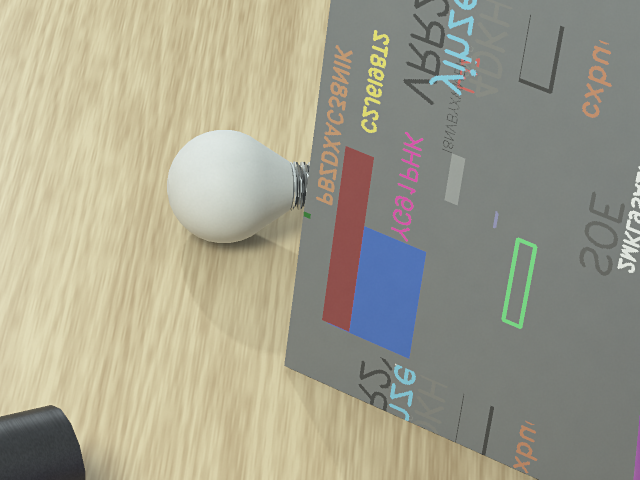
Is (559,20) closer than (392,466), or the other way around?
(559,20)

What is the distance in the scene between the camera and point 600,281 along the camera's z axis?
627 millimetres

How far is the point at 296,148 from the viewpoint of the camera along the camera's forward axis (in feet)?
2.570

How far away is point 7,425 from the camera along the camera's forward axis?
61.8 centimetres

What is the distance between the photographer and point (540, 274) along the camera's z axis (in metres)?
0.635

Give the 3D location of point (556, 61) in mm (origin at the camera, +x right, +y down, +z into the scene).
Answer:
(54, -41, 605)

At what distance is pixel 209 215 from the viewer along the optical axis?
72.0cm

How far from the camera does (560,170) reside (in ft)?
2.029

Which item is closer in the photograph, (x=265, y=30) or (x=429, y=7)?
(x=429, y=7)

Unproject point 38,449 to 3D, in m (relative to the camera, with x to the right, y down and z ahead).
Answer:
(-0.066, 0.049, 0.615)

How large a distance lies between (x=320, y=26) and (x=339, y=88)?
0.680 ft

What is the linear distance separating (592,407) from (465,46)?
9.6 cm

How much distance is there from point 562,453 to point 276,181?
0.122m

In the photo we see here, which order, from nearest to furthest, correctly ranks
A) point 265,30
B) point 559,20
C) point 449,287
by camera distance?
point 559,20 → point 449,287 → point 265,30

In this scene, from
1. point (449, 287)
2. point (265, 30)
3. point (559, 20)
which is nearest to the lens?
point (559, 20)

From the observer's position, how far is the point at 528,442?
0.660 m

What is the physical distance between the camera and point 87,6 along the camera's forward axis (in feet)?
2.757

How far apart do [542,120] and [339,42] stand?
0.055 m

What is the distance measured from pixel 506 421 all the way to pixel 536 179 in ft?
0.233

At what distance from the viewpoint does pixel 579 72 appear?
60.3 cm

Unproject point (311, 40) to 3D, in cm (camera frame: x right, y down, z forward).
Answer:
(-0.3, -6.3, 83.8)

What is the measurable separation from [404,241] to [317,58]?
187 millimetres

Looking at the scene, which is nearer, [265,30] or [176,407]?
[176,407]
